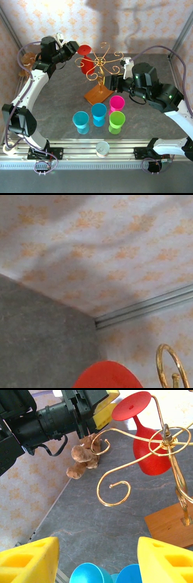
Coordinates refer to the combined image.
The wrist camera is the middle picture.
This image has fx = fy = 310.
Q1. Guess how far point <7, 379> is from the lens. Measure in centimetres.
A1. 52.9

Q2. Camera-to-point <75, 257> range (centimetres)?
A2. 61.1

Q3. Please verify whether the lens is less than 40 cm from point <40, 241>.
A3. No.

